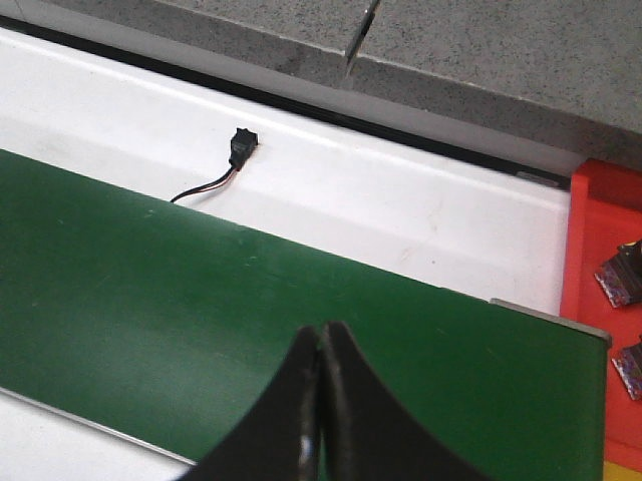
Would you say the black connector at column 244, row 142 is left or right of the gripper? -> left
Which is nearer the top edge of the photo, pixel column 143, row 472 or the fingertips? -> the fingertips
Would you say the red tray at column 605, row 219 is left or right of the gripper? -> right
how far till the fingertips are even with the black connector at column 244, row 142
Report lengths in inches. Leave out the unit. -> 14.0
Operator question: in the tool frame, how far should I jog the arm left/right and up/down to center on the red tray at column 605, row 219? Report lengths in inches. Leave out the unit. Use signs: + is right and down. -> [9.9, 2.9]
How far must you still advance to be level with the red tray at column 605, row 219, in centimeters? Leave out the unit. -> 30.9
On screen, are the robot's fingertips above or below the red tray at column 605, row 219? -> below
